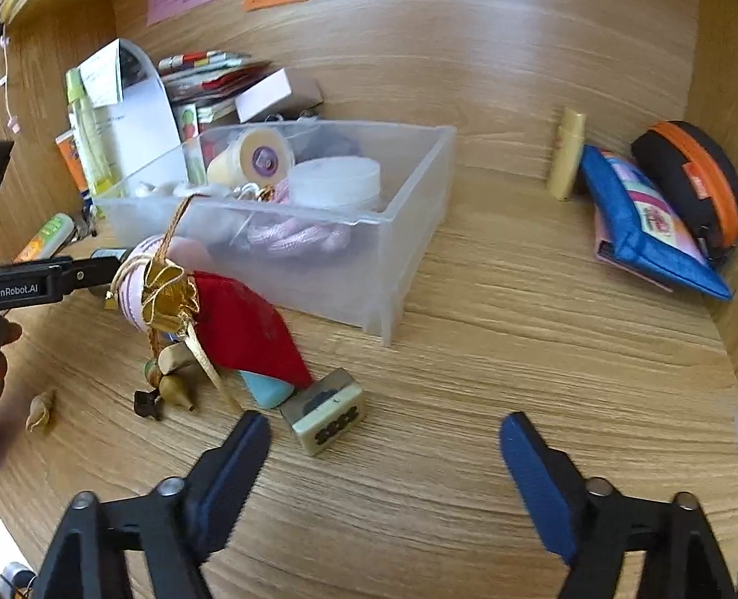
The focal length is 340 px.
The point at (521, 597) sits 3 in from the camera.
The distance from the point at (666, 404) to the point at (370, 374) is 7 in.
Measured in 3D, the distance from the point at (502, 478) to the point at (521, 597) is 2 in.
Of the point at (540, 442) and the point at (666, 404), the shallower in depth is the point at (540, 442).
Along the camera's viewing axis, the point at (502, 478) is 5 in out.
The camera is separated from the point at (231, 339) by 5 in.
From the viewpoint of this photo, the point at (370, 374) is 7 in away.
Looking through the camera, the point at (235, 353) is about 5 in away.
